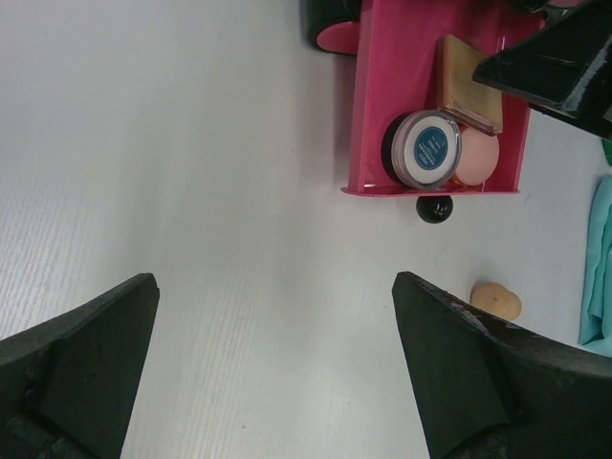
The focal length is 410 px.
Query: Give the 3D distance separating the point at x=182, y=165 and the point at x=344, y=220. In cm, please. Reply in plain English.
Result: The straight-line distance between the point at x=182, y=165 and the point at x=344, y=220 is 15 cm.
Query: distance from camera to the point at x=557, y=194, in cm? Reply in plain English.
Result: The camera sees the point at x=557, y=194 at a depth of 52 cm.
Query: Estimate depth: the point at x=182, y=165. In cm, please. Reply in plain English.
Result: From the viewpoint of this photo, the point at x=182, y=165 is 32 cm away.
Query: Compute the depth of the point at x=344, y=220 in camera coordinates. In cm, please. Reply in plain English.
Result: Measured from the camera, the point at x=344, y=220 is 38 cm away.
